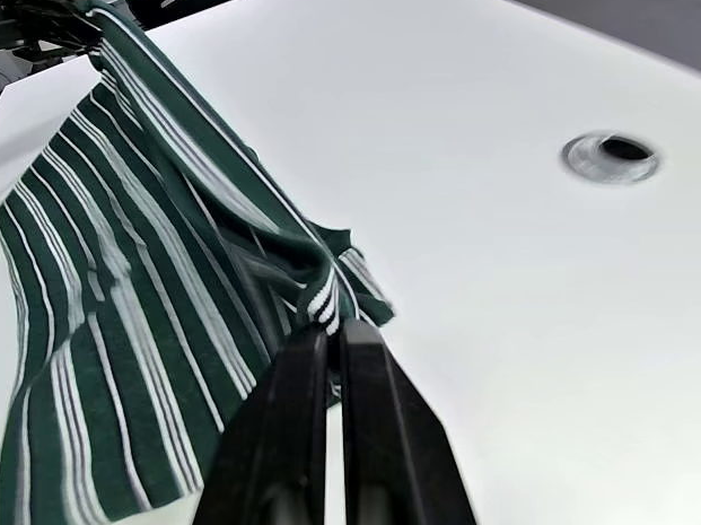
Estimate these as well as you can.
From the lens, the spot at pixel (18,187) is about 29.7 cm away.
The depth at the spot at pixel (377,43) is 41.1 cm.
In this image, the depth of the spot at pixel (553,174) is roughly 23.5 cm.
Of the spot at pixel (143,387) and the spot at pixel (204,292), the shallower in depth is the spot at pixel (143,387).
Between the spot at pixel (47,229) and the spot at pixel (163,260), the one more in the foreground is the spot at pixel (163,260).
The direct distance between the spot at pixel (553,174) and the spot at pixel (143,387) works out to 27.6 cm.
